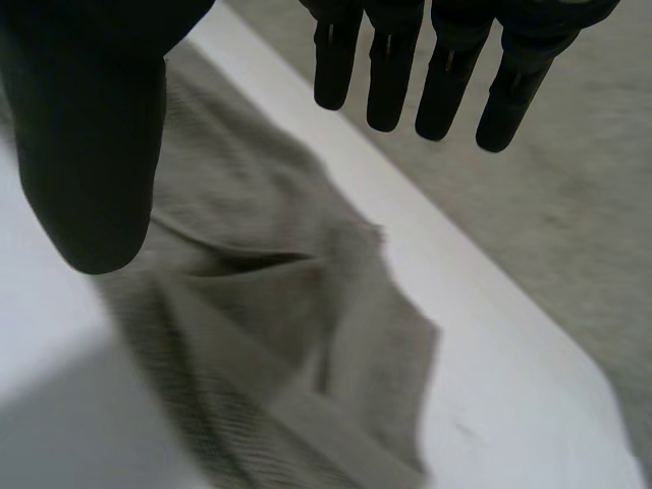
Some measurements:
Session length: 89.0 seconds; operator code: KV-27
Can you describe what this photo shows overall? A crumpled grey-brown cloth lies on a smooth white surface, seen at a tilted angle and slightly blurred. Black fingers of a robotic hand reach in from the top of the view. A mottled greyish area is visible past the edge of the white surface.
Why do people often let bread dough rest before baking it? Resting gives the yeast time to make gas, so the dough rises and the bread turns out lighter.
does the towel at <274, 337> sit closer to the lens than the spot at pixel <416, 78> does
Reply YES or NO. YES
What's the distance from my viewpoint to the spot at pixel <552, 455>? 36.1 cm
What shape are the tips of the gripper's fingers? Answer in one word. Rounded
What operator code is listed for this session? The operator code listed is KV-27.
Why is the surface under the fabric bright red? The surface under the fabric is white, not red.
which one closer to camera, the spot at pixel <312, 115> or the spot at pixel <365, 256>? the spot at pixel <365, 256>
